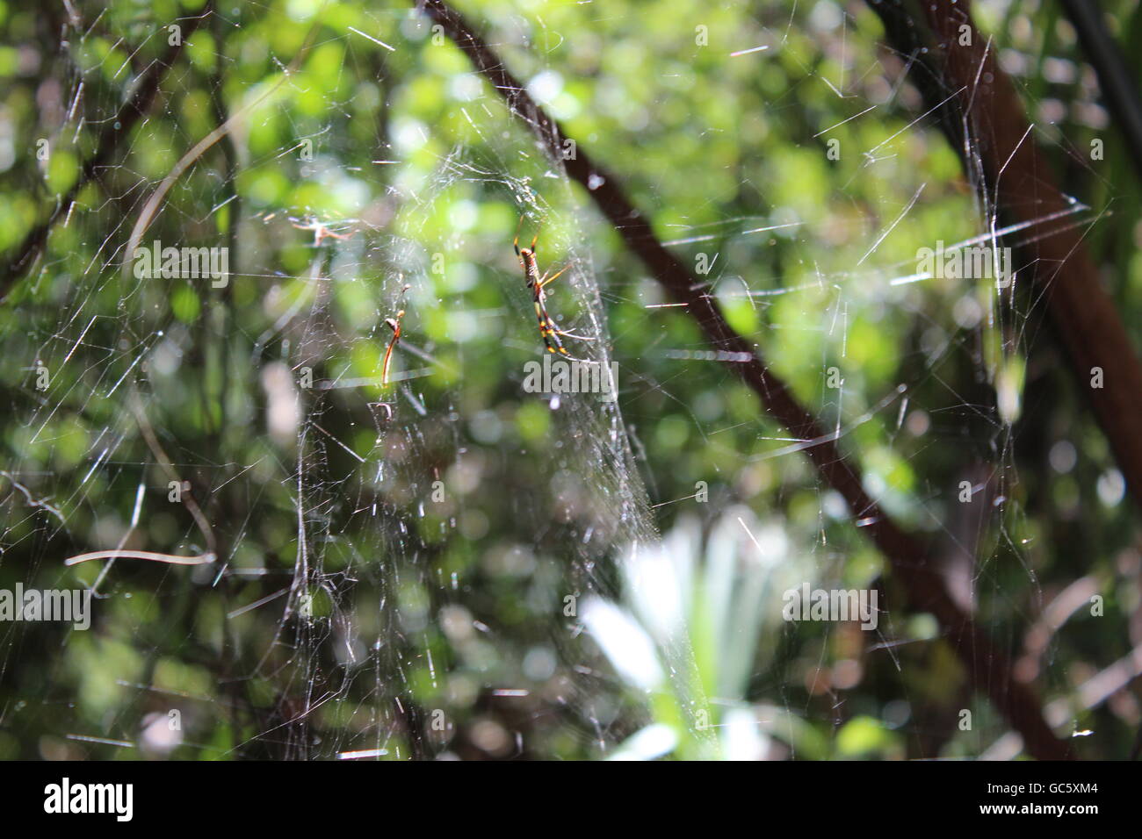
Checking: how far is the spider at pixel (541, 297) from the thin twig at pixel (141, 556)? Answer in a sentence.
From the spider at pixel (541, 297) to the thin twig at pixel (141, 556) it is 23.7 centimetres.
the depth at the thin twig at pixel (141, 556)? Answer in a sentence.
Seen from the camera, the thin twig at pixel (141, 556) lies at a depth of 39.1 centimetres.
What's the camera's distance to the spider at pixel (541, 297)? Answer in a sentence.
The spider at pixel (541, 297) sits 39.3 centimetres from the camera.
